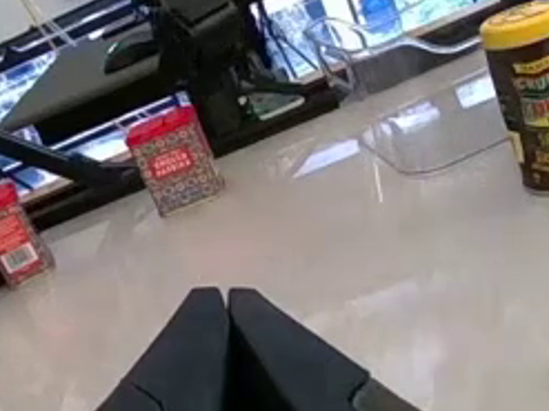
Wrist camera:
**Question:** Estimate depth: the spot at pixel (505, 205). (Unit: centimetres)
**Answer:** 47.9 centimetres or so.

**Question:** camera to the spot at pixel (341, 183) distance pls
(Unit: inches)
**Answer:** 23.3 inches from the camera.

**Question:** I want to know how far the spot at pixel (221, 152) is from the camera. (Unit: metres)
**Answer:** About 0.764 metres from the camera.

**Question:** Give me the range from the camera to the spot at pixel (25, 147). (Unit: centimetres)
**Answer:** The spot at pixel (25, 147) sits about 73.4 centimetres away.

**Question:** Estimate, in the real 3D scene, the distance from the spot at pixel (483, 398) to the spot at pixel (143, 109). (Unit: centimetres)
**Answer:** Close to 85.3 centimetres.

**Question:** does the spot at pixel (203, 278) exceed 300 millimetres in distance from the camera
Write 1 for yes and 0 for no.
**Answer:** 1

